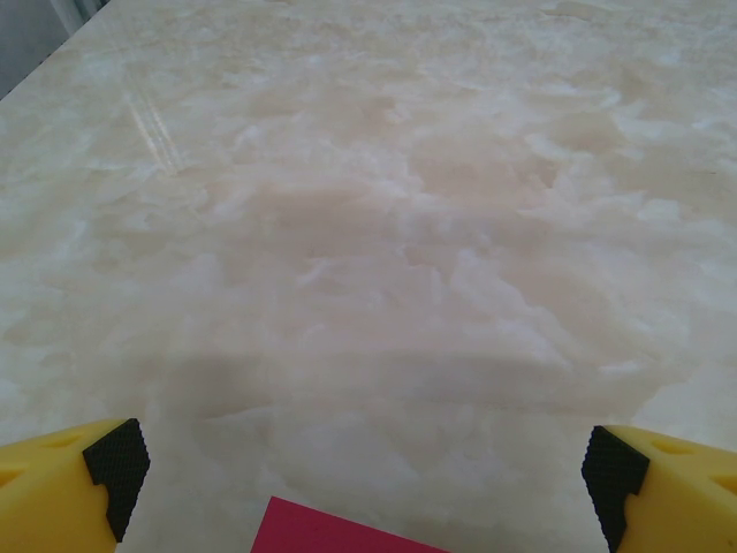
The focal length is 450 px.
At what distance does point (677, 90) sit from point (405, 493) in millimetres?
265

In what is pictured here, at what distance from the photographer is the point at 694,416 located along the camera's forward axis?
144 mm

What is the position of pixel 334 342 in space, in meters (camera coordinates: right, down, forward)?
(-0.010, 0.023, 0.168)

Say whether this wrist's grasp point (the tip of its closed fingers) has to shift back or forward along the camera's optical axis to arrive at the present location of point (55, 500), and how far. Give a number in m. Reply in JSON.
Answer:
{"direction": "back", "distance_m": 0.025}

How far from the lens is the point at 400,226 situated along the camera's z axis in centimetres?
20.1

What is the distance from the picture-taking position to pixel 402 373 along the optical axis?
0.159 metres

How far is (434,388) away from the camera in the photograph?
155 mm

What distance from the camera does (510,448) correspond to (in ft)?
0.464

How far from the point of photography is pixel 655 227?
19.3 centimetres

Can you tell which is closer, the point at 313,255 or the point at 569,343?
the point at 569,343

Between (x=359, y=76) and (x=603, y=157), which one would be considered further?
(x=359, y=76)

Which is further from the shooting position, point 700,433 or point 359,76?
point 359,76

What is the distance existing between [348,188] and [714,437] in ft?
0.553

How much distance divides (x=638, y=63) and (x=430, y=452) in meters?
0.269

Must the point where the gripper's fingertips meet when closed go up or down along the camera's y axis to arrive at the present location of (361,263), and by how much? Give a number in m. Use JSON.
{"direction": "up", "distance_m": 0.041}

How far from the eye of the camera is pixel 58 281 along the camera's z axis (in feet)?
0.633

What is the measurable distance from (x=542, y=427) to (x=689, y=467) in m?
0.076

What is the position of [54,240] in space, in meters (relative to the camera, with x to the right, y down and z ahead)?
(-0.142, -0.019, 0.208)

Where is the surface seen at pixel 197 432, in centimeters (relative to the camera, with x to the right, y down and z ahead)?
(-5.4, 5.1, 15.0)

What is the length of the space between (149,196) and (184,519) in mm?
153

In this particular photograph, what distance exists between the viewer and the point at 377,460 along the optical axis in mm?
142

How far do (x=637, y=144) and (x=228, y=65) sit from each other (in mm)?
249

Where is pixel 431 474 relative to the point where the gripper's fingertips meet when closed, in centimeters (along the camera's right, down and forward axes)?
(2.1, 2.5, 4.4)

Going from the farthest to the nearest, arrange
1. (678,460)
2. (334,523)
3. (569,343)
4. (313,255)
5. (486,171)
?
(486,171), (313,255), (569,343), (334,523), (678,460)

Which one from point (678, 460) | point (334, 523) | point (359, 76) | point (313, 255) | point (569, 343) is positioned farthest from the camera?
point (359, 76)

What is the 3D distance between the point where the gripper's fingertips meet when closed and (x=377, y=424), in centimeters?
5.6

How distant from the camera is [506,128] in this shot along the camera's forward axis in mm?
240
